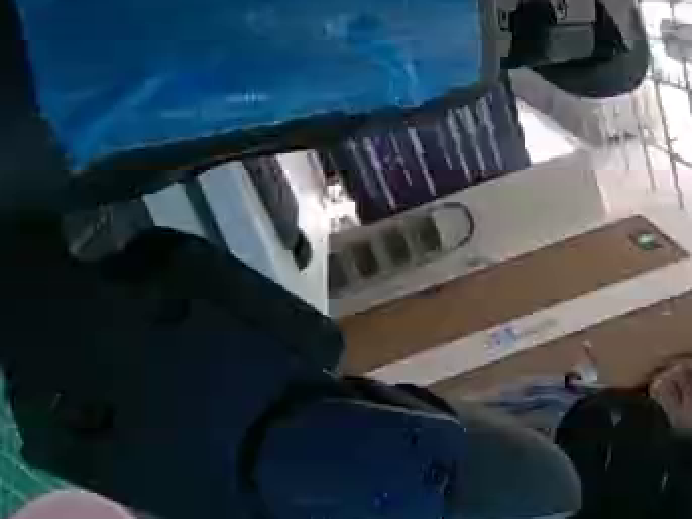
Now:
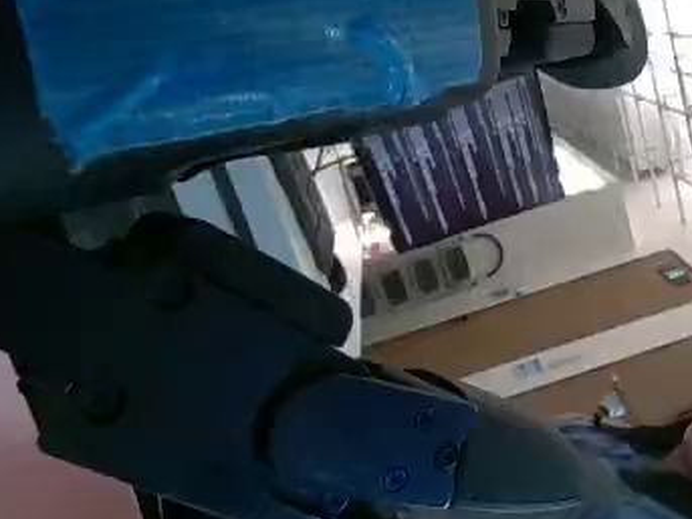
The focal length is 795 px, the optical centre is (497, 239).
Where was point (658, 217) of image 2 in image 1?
[628, 182]
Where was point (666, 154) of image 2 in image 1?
[635, 119]
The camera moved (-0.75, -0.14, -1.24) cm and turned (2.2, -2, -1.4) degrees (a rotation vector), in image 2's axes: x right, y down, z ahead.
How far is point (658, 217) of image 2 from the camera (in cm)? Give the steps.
Same point in image 1: (628, 182)
Lens distortion: small
Without the rotation = (628, 182) rotated by (-2.2, 2, 1.4) degrees = (657, 216)
Shift in x = 657 - 658 = -1 px, too small to triangulate
Estimated depth ≈ 505.0 cm
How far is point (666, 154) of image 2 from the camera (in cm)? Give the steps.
Same point in image 1: (635, 119)
Lens distortion: small
Without the rotation = (635, 119) rotated by (-2.2, 2, 1.4) degrees = (666, 153)
Shift in y = 153 - 154 = -1 px, too small to triangulate
Estimated depth ≈ 511.2 cm
